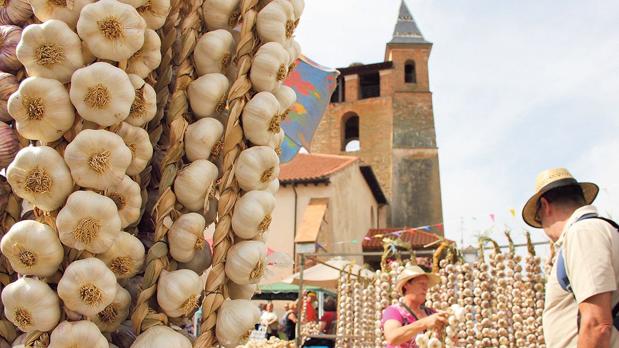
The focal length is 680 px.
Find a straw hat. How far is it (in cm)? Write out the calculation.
Position in the image: (551, 184)
Edge pixels: (522, 208), (591, 182)
Size in the image = sqrt((591 - 522)^2 + (208 - 182)^2) = 74 px
Physical size: about 31.0 cm
Depth = focal length * physical size / size in the image = 680 * 31.0 / 74 = 284.9 cm
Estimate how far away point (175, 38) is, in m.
1.632
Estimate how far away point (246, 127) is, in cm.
157.6
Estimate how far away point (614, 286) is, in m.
2.357
